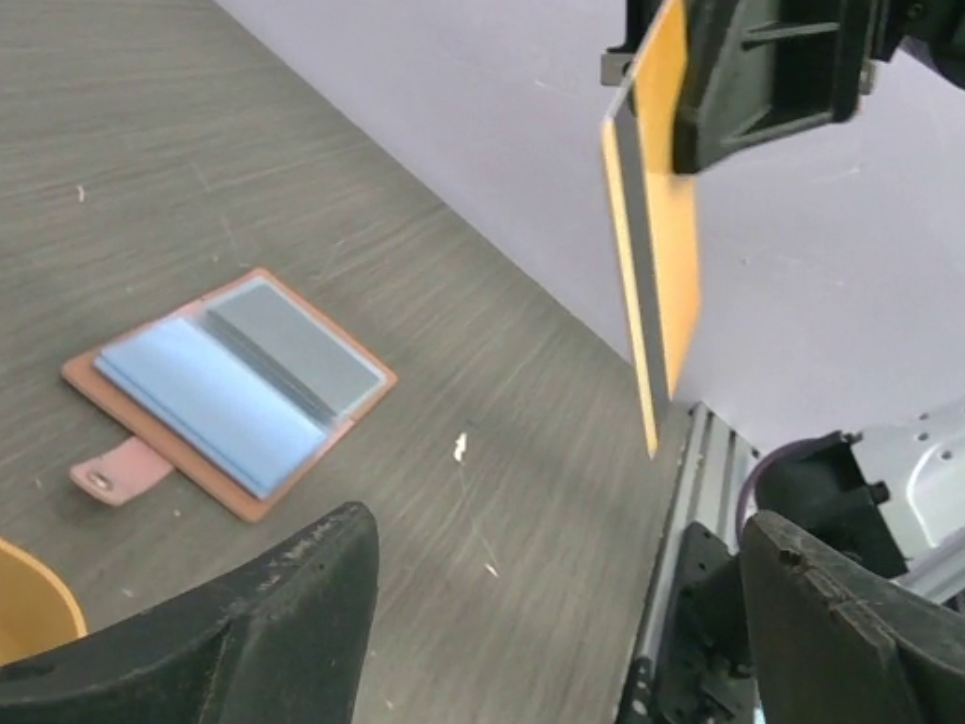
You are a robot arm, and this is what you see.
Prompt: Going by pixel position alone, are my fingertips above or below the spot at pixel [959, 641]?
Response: above

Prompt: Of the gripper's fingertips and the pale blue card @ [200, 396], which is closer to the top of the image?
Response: the pale blue card @ [200, 396]

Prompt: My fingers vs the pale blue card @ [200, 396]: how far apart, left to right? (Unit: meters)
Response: left: 0.169 m

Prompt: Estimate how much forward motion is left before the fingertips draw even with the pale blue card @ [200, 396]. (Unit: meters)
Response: 0.169 m

